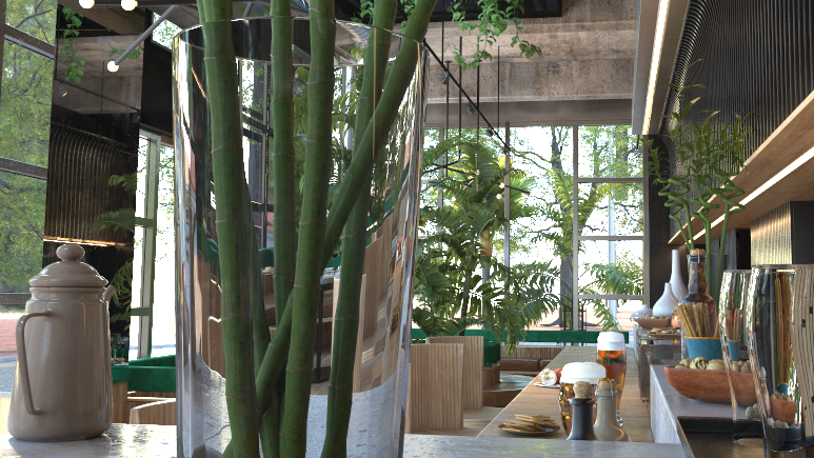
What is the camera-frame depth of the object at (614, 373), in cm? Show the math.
Opposite edges: (619, 332), (619, 425)
True span parallel to the image plane ~ 23.4 cm
Apparent span = 425 - 332 = 93 px
Focal length ~ 930 px
Distance from the camera = focal length * true span / apparent span = 930 * 23.4 / 93 = 234.0 cm
